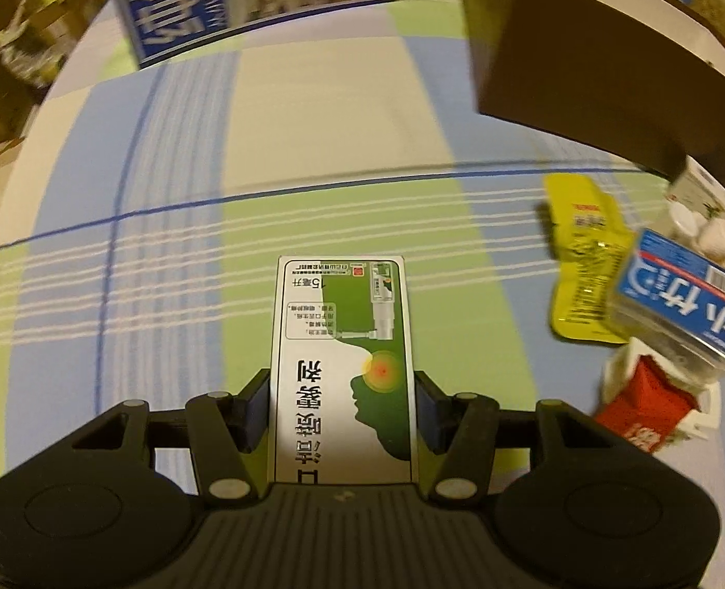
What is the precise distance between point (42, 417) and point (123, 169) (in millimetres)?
170

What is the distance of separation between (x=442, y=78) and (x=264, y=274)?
214mm

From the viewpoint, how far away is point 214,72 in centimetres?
26.3

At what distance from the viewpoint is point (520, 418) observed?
0.306 ft

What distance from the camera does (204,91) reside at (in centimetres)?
25.2

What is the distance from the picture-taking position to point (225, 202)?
0.21 metres

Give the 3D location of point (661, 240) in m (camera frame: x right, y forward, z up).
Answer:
(0.164, 0.164, 0.028)

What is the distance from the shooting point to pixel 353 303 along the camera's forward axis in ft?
0.53

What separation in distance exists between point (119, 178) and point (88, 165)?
3.9cm

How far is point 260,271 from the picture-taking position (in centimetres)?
19.5

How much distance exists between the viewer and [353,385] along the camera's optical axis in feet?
0.48

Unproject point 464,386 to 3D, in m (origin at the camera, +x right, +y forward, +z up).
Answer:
(0.049, 0.177, -0.044)

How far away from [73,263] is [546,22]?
32.7cm

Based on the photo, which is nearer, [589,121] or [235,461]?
[235,461]

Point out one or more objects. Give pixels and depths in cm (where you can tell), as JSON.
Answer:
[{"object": "blue-labelled clear case", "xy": [680, 303]}, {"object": "brown cardboard box", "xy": [587, 59], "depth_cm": 18.8}, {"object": "checked tablecloth", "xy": [187, 163], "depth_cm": 22.2}, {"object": "yellow packet", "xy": [582, 262], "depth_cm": 20.1}, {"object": "blue printed box", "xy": [172, 8], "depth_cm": 22.8}]

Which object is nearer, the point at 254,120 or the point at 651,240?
the point at 651,240

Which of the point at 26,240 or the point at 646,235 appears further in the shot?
the point at 26,240

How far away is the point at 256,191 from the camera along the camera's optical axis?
0.709ft
